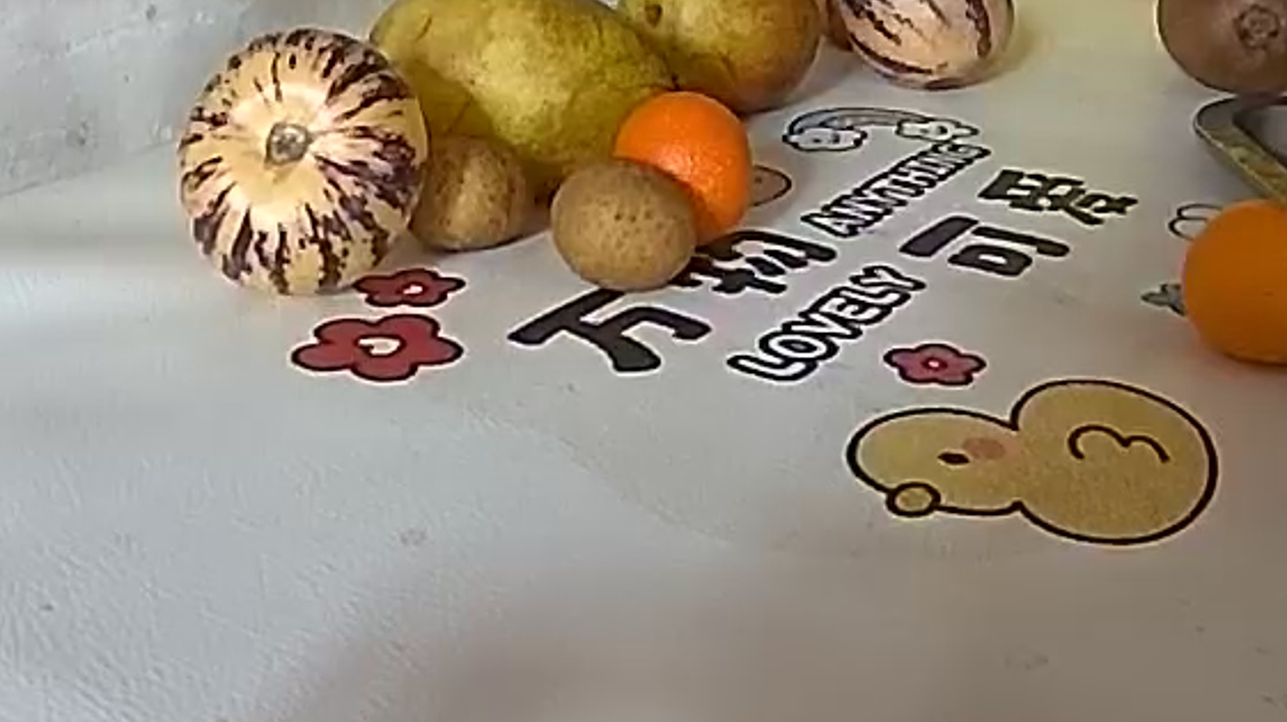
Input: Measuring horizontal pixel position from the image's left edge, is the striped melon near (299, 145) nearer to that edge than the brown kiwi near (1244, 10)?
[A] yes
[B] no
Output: A
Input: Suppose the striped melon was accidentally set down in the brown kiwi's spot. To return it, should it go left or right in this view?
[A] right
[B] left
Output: B
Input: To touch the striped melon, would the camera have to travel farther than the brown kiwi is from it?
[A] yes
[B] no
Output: B
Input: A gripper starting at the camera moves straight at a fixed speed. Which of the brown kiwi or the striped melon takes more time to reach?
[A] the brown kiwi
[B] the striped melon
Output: A
